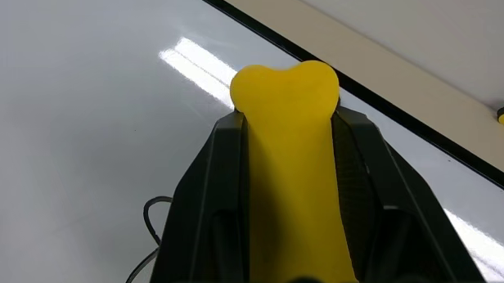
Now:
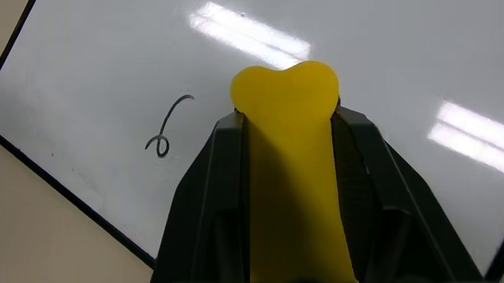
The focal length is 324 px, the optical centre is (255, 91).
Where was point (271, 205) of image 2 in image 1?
moved
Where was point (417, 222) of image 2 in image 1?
on the gripper
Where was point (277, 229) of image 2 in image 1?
moved
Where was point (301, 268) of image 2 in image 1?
moved
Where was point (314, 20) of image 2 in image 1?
hidden
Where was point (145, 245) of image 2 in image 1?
out of view
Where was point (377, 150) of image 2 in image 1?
on the gripper
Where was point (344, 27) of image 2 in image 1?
hidden
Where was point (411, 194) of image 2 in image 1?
on the gripper
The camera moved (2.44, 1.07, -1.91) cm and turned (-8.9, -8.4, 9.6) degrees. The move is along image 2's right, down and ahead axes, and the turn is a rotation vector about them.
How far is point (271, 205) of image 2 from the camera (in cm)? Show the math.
Same point in image 1: it moved, so can't triangulate
Depth ≈ 8.8 cm
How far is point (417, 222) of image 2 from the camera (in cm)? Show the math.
Same point in image 1: it moves with the camera, so can't triangulate
Depth ≈ 5.9 cm
